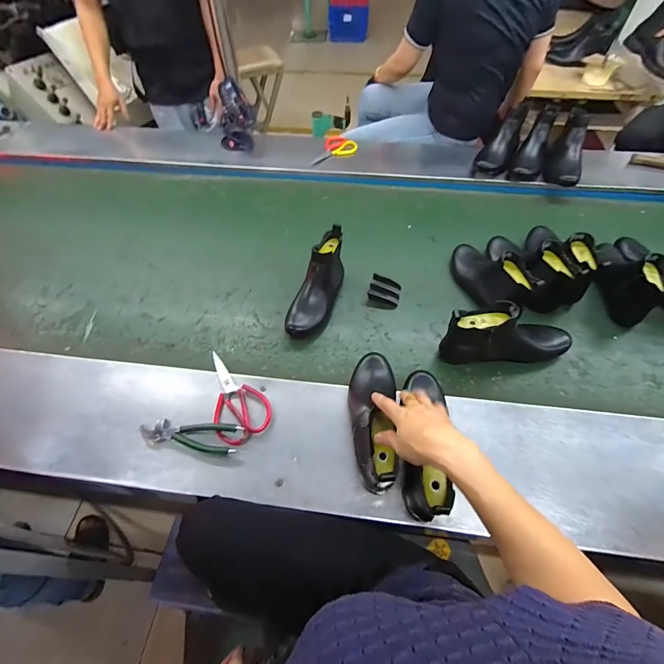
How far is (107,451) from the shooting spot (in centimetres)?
64.9

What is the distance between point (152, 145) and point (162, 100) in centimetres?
18.3

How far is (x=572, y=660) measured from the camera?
0.523 feet

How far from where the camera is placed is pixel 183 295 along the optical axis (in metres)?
0.90

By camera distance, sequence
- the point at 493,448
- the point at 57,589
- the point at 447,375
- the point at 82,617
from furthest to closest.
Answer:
the point at 82,617
the point at 57,589
the point at 447,375
the point at 493,448

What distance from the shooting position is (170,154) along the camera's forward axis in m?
1.56

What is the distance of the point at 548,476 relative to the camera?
1.979ft

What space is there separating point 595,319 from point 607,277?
10.3 cm

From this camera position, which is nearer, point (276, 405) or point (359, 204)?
point (276, 405)

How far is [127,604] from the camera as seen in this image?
1.11 metres

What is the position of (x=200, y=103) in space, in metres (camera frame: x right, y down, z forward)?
(-0.554, -0.967, 1.498)

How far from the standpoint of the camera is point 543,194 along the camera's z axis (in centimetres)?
108.8

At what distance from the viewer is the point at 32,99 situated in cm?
149.2

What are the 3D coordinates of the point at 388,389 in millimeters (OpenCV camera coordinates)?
(103, 106, 646)

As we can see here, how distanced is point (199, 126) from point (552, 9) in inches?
52.32

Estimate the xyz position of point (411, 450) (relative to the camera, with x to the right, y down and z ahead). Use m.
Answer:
(0.093, 0.138, 0.413)

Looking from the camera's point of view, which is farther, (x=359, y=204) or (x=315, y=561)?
(x=359, y=204)

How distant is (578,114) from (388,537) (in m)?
1.27

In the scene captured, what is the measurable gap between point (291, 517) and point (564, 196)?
115.4 centimetres

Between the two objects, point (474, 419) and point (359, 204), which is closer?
point (474, 419)

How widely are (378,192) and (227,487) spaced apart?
3.115 feet

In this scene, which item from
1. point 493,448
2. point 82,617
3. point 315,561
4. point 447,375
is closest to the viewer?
point 315,561

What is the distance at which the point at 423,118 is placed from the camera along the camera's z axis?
1.27 m
